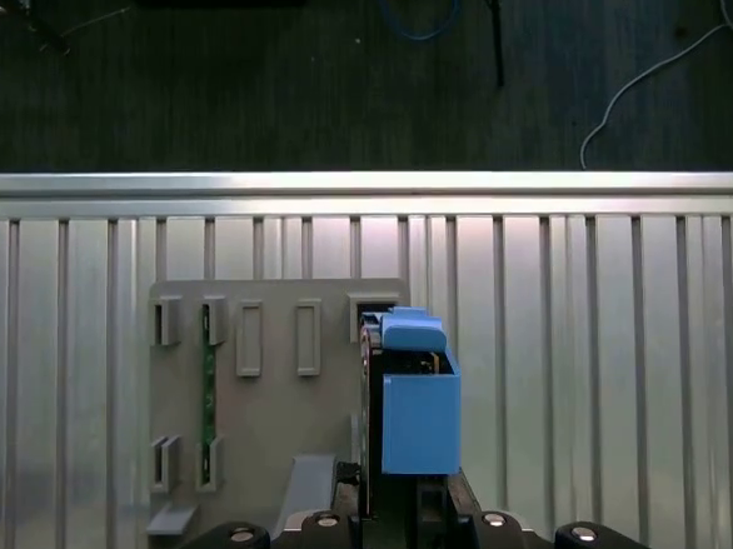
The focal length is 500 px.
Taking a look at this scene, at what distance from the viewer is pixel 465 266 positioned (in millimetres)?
411

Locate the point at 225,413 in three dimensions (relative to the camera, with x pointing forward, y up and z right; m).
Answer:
(0.392, -0.110, -0.111)

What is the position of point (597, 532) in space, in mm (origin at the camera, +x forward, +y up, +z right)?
(102, -54, 48)

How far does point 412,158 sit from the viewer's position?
1235mm

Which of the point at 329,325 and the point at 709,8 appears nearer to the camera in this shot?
the point at 329,325

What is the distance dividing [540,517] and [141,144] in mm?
1190

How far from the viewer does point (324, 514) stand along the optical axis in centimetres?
11.3

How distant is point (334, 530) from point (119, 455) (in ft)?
1.185

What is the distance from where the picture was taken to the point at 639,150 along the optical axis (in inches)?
49.57

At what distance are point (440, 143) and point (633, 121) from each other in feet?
1.673

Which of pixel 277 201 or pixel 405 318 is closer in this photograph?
pixel 405 318

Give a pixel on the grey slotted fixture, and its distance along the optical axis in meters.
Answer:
(273, 409), 0.393 meters

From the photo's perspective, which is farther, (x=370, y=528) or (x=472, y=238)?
(x=472, y=238)

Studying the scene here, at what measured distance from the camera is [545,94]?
1257mm

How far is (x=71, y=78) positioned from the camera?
1.221 m

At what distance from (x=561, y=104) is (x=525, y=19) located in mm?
239

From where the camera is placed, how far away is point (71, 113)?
1.217 meters

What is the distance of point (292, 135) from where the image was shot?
1227 mm
